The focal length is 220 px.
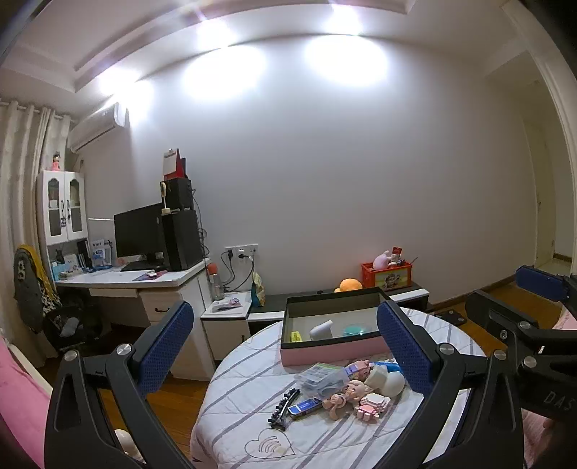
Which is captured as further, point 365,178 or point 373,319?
point 365,178

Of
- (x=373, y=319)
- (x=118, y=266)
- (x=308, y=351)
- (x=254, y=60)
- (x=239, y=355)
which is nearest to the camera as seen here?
(x=308, y=351)

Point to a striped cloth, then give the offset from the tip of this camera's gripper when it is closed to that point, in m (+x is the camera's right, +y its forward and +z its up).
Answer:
[234, 408], offset (-0.080, 0.153, -0.249)

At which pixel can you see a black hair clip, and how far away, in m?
[285, 408], 0.273 m

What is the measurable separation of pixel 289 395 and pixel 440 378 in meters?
0.34

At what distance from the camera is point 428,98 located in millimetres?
1356

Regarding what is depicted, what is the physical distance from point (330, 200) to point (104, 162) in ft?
6.94

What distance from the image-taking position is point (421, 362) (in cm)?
6.1

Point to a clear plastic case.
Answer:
(321,375)

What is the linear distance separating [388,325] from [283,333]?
15.48 inches

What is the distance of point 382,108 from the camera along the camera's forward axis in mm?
1403

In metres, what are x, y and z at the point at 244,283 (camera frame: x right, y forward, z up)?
(-0.281, 1.584, -0.331)

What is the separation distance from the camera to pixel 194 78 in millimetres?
1421

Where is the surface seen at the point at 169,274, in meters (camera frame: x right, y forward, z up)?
(-0.684, 1.207, -0.219)

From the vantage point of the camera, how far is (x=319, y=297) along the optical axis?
2.007 ft

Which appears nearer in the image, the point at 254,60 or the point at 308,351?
the point at 308,351

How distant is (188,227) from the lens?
1348 millimetres

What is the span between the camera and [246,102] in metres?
1.44

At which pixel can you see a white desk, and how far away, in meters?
(137, 280), 1.122 meters

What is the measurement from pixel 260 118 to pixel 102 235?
1.81 m

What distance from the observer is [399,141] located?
143.4 cm
